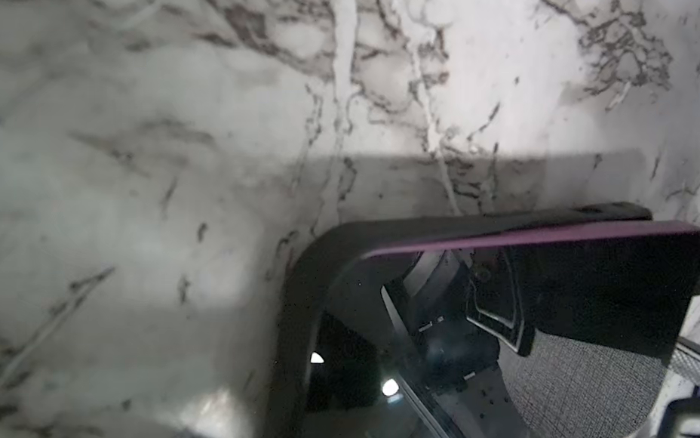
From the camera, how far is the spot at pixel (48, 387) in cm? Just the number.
7.2
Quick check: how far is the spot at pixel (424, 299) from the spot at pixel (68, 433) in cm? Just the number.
6.5
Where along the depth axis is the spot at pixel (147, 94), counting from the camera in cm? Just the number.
7.0
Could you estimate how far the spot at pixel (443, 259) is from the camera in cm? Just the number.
10.3
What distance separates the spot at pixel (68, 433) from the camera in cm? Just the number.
7.6
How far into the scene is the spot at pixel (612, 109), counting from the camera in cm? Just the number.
15.8
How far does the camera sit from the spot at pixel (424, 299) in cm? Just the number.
10.4
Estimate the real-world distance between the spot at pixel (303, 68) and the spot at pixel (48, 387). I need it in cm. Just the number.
5.9
